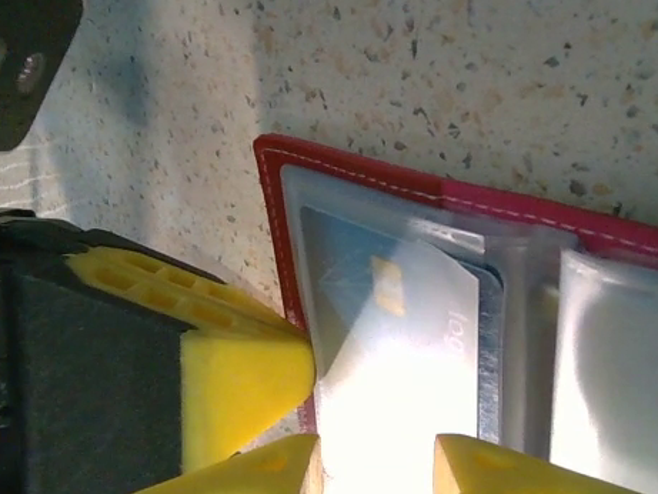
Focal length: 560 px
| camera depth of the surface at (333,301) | 5 inches |
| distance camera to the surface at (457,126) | 4 inches |
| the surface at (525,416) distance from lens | 4 inches |
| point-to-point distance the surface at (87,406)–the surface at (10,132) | 3 inches |
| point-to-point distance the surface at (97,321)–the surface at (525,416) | 3 inches |
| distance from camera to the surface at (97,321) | 5 inches |
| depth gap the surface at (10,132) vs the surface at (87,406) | 1 inch |
